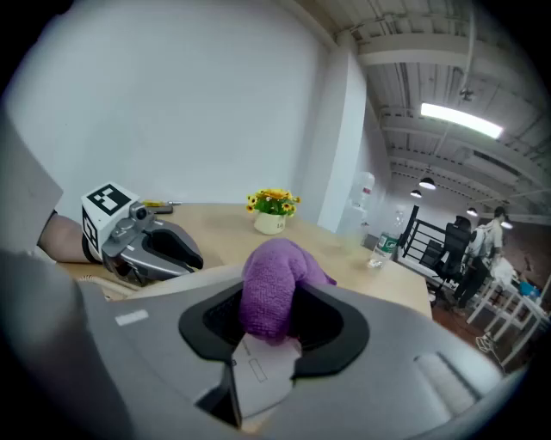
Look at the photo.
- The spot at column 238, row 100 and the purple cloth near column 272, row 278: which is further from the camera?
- the spot at column 238, row 100
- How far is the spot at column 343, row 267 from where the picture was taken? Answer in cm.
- roughly 36.1 centimetres
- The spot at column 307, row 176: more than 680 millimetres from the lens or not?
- yes
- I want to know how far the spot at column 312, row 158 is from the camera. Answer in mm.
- roughly 1092 millimetres
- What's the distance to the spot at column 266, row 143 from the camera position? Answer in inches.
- roughly 32.7 inches
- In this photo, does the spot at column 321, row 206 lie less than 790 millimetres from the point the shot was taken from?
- no
